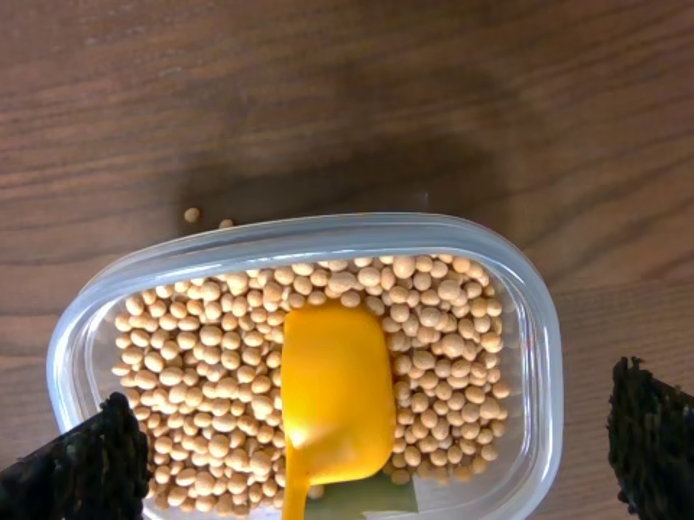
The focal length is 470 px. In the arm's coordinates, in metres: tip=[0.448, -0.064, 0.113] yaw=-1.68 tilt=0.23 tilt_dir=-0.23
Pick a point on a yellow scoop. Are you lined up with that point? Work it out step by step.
Yellow scoop: pixel (339, 403)
Where the gripper would land: (353, 322)
Error right in the image ~ -0.005 m
Error up in the image ~ -0.026 m
Image right, in the arm's axes = (cos(yaw), sin(yaw)) = (cos(-1.68), sin(-1.68)) = (-0.109, -0.994)
Image up, in the arm's axes = (-sin(yaw), cos(yaw)) = (0.994, -0.109)
Move = error right * image right + error up * image up = -0.005 * (-0.109, -0.994) + (-0.026) * (0.994, -0.109) = (-0.025, 0.008) m
Target = tip + move = (0.448, -0.064) + (-0.025, 0.008) = (0.423, -0.056) m
Length of the move = sqrt((-0.025)**2 + 0.008**2) = 0.026 m
Lined up (within 0.02 m)? 0.026 >= 0.02, so no
